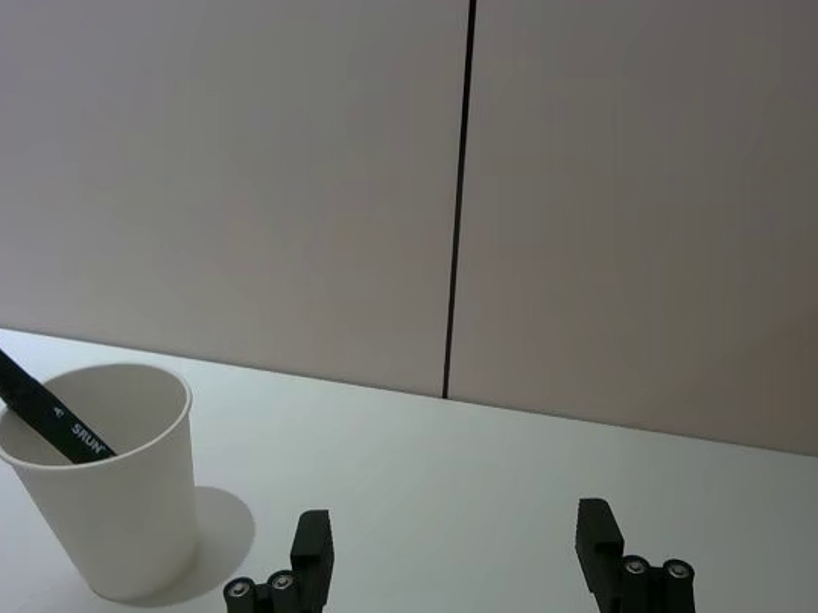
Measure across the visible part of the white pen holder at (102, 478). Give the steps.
Actual span ≈ 14.6 cm
Edges: (61, 374), (193, 565)
Apparent span = √((193 - 61)² + (565 - 374)²) = 232 px
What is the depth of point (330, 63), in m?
0.434
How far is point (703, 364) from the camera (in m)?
0.501
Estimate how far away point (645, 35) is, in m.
0.393
